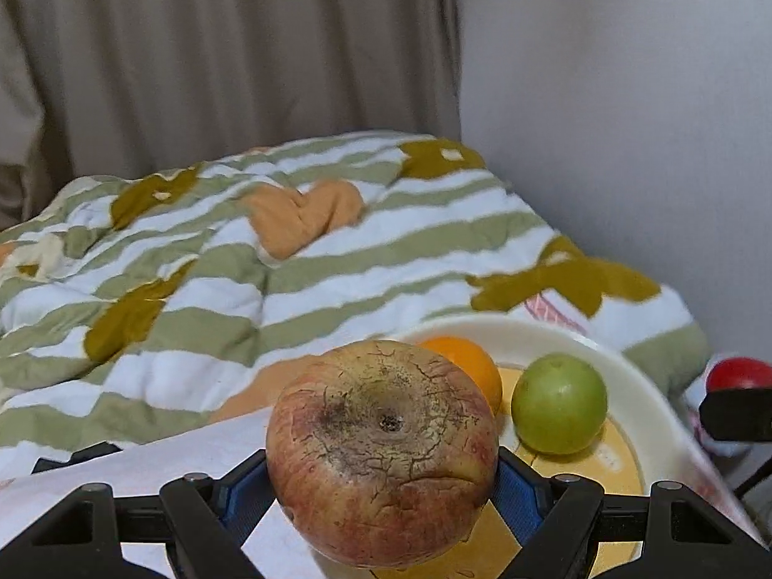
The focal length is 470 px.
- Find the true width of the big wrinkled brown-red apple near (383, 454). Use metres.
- 0.062 metres
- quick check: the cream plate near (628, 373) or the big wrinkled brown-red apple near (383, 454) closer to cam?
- The big wrinkled brown-red apple
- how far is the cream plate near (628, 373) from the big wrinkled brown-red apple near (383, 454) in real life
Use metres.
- 0.193 metres
